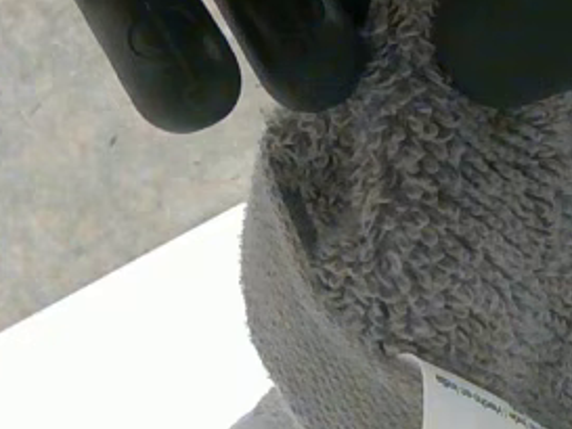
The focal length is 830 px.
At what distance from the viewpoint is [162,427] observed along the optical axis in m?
0.466

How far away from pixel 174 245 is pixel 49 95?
16.1 cm

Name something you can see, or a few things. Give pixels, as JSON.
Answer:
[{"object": "cloth", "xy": [510, 237]}]

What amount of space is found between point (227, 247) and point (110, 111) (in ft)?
0.517

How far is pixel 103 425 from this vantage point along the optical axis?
1.633 feet

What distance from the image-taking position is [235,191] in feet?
2.439

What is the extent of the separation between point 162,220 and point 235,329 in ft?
0.761

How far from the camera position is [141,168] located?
72.2cm

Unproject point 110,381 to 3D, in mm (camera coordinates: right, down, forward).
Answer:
(-107, 102, 546)

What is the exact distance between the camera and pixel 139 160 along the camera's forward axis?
0.720m

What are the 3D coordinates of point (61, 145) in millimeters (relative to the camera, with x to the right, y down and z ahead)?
(-181, -58, 704)

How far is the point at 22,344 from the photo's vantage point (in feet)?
2.220

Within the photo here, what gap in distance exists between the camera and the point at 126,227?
731mm

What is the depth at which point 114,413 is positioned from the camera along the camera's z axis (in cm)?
50.7

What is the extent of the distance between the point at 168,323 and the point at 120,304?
0.088 metres
